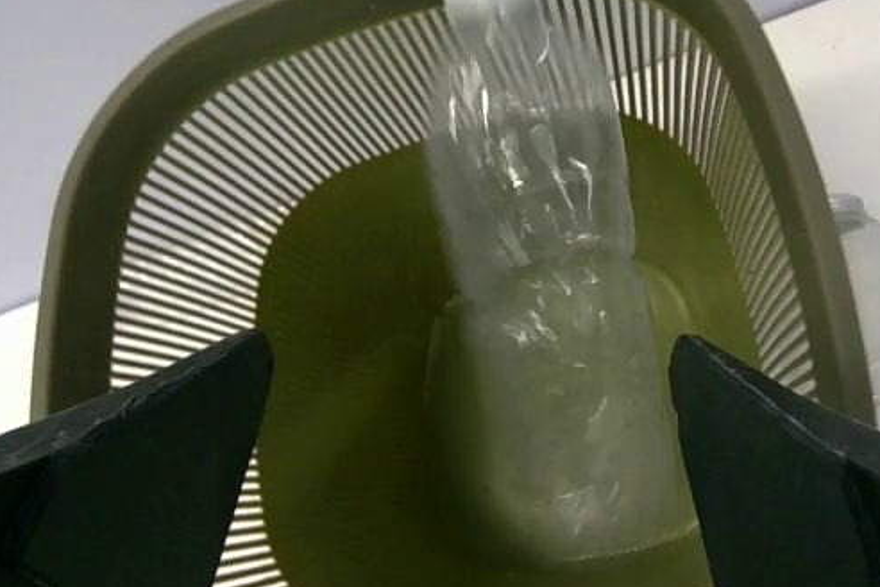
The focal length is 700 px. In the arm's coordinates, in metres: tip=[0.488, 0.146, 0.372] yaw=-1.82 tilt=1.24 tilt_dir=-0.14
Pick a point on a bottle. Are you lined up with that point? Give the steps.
Bottle: at (562, 432)
Where the gripper would land, going straight down: (648, 462)
Offset right in the image ≈ -0.051 m
Offset up in the image ≈ 0.019 m
Image right, in the arm's axes = (cos(yaw), sin(yaw)) = (cos(-1.82), sin(-1.82)) = (-0.247, -0.969)
Image up, in the arm's axes = (-sin(yaw), cos(yaw)) = (0.969, -0.247)
Move = offset right * image right + offset up * image up = -0.051 * (-0.247, -0.969) + 0.019 * (0.969, -0.247) = (0.031, 0.045) m
New position = tip + move = (0.488, 0.146) + (0.031, 0.045) = (0.519, 0.191) m
Length of the move = sqrt(0.031^2 + 0.045^2) = 0.055 m
Lined up (within 0.02 m)? 0.055 >= 0.02, so no
